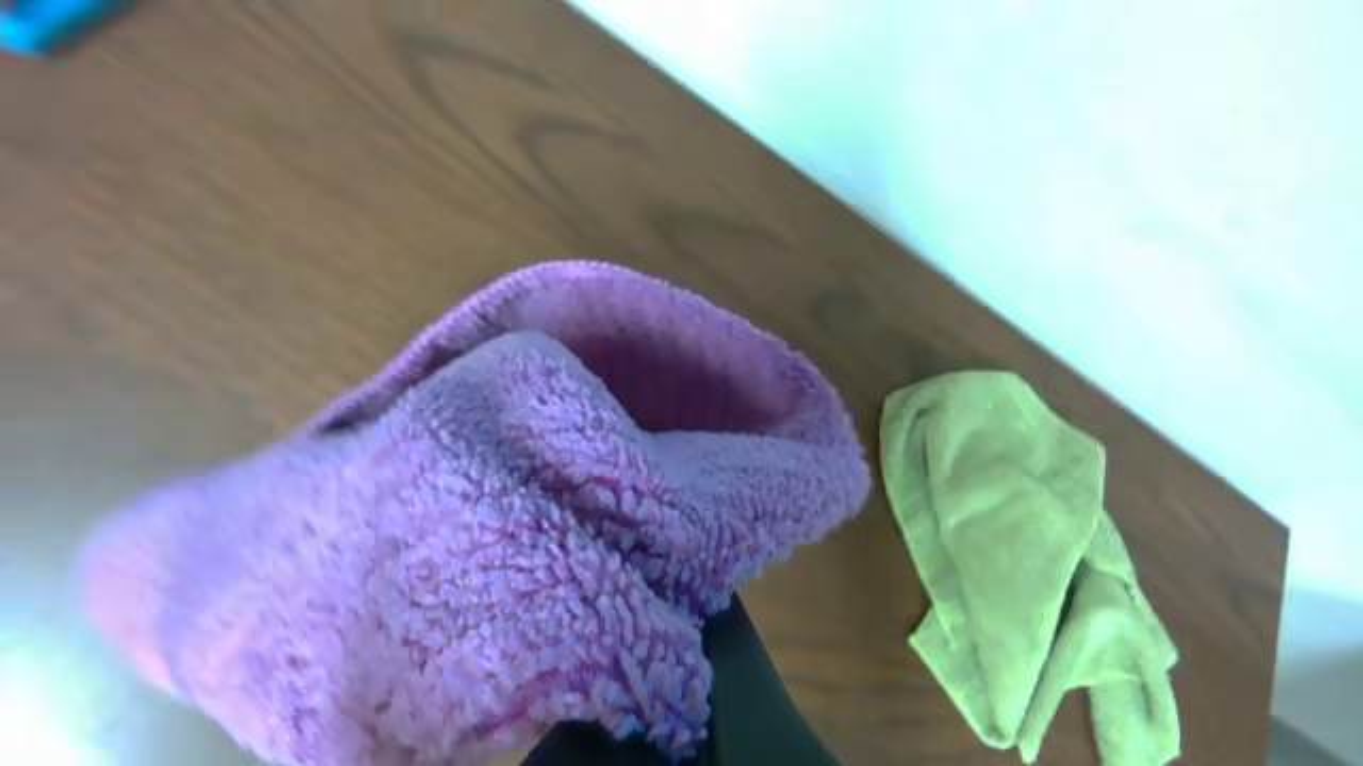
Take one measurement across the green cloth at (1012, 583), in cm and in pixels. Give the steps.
True span ~ 15.7 cm
Edges: (929, 614), (1123, 543)
Span in the image = sqrt((1123 - 929)**2 + (614 - 543)**2) = 207 px
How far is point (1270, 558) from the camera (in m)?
0.65
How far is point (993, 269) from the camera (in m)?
0.56
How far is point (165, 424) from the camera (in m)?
0.36
